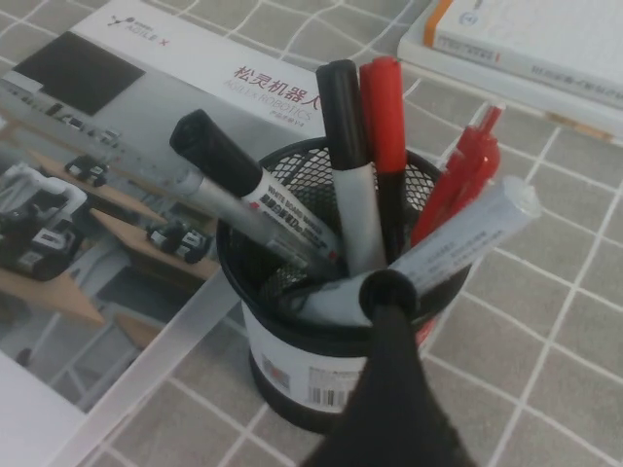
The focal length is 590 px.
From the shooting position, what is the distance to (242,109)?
0.360m

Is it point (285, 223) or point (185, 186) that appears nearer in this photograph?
point (185, 186)

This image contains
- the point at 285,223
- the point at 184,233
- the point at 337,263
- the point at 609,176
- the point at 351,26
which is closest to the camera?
the point at 285,223

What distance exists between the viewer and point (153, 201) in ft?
1.041

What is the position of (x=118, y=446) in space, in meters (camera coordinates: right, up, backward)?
(-0.080, -0.089, -0.256)

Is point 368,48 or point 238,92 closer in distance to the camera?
point 238,92

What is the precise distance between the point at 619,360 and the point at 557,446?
0.056 meters

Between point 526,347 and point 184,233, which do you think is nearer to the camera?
point 526,347

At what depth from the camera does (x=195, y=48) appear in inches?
15.53

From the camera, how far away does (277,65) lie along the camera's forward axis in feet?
1.255

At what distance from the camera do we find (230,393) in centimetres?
27.1

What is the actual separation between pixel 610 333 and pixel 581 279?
0.031 meters

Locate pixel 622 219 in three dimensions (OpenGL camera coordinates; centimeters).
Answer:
(17.7, 1.2, -32.9)

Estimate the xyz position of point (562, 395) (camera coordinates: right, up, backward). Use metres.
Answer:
(0.117, -0.071, -0.270)

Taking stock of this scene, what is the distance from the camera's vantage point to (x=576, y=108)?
364mm

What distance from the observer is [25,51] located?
0.425m

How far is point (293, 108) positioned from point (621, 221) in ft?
0.648

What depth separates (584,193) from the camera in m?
0.341

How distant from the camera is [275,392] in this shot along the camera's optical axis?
0.820 feet

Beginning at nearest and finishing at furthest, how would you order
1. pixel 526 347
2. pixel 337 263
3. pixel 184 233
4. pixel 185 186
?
pixel 185 186
pixel 337 263
pixel 526 347
pixel 184 233

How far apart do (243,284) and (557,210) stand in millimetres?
215

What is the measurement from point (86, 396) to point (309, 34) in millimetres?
297

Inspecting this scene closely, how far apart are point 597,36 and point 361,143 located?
236 mm
